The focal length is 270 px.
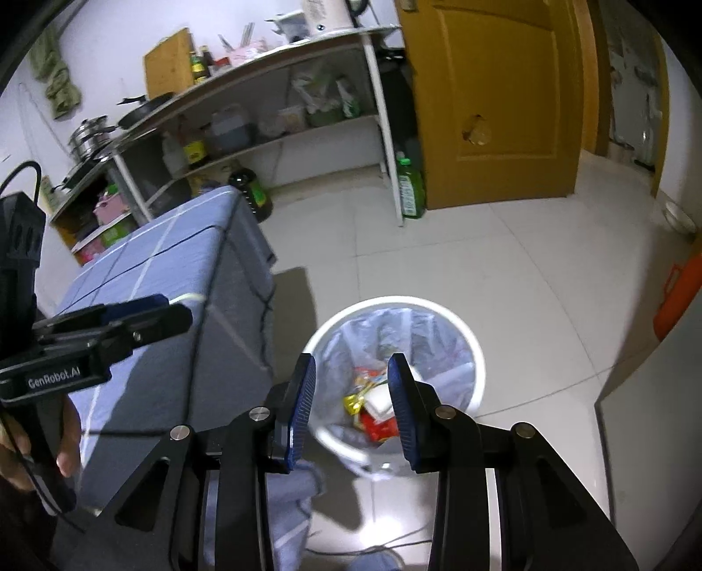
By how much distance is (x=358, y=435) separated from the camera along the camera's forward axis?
1.178 ft

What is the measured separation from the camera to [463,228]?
91.6 cm

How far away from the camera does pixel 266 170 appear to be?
4.013 feet

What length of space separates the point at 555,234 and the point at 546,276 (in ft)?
0.89

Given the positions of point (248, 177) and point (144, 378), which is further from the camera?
point (248, 177)

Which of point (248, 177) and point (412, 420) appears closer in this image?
point (412, 420)

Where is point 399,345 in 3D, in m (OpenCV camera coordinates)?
(0.083, 0.083, 0.440)

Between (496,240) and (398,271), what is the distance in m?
0.38

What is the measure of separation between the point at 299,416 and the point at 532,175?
127.3cm

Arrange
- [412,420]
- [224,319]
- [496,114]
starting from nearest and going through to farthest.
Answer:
1. [412,420]
2. [224,319]
3. [496,114]

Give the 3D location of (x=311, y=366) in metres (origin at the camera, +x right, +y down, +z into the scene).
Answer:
(-0.017, 0.031, 0.115)

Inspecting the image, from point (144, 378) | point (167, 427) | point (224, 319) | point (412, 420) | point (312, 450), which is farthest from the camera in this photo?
point (312, 450)

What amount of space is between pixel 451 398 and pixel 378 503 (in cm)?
28.5

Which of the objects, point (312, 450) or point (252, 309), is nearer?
point (252, 309)

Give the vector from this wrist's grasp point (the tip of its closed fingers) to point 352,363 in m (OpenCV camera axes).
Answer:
(0.005, 0.077, 0.314)

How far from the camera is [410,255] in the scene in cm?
87.3

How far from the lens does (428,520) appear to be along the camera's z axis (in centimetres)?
36.2

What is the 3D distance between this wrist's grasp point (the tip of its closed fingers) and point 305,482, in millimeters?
205

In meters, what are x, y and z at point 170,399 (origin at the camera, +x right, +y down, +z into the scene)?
(-0.150, 0.087, 0.179)

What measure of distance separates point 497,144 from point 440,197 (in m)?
0.33

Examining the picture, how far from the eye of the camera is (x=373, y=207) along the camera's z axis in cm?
113.2

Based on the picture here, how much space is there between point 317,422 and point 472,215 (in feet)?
3.15

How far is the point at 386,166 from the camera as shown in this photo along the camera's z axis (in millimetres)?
1184

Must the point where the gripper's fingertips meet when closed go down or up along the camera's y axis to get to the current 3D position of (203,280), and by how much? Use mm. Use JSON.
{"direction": "up", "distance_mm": 54}

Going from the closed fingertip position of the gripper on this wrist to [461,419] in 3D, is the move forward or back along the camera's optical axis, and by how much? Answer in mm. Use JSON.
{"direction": "back", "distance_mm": 57}

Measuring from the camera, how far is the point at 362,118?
916 millimetres

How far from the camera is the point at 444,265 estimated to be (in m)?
0.81
